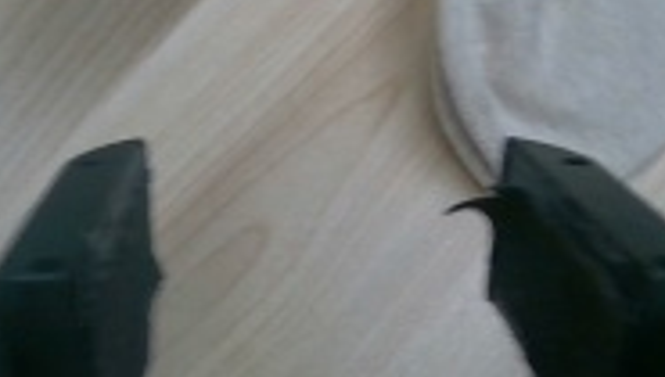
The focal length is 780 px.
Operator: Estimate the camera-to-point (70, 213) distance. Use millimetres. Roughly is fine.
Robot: approx. 87 millimeters
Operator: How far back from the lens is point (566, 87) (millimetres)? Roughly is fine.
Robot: approx. 205 millimeters
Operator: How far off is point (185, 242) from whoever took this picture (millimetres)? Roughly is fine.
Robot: approx. 179 millimeters
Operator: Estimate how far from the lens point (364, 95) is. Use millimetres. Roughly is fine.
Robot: approx. 193 millimeters
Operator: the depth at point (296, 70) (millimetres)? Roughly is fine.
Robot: approx. 190 millimeters
